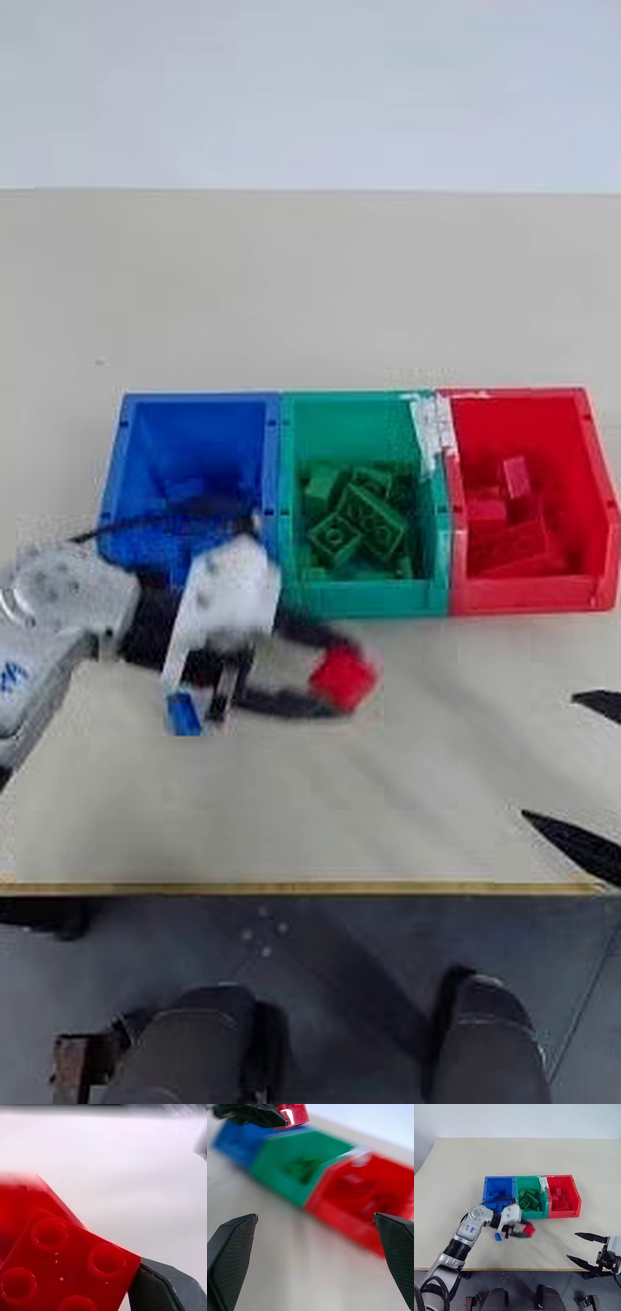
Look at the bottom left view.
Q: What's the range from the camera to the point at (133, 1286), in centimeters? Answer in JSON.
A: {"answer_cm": 9.7}
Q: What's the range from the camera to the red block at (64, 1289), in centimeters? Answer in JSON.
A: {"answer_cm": 8.8}
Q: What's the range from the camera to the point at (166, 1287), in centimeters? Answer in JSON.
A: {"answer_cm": 7.8}
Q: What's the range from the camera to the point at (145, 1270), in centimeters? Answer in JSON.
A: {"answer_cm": 9.1}
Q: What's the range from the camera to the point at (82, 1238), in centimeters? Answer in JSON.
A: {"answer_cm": 9.4}
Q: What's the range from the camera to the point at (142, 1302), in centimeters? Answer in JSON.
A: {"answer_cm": 9.1}
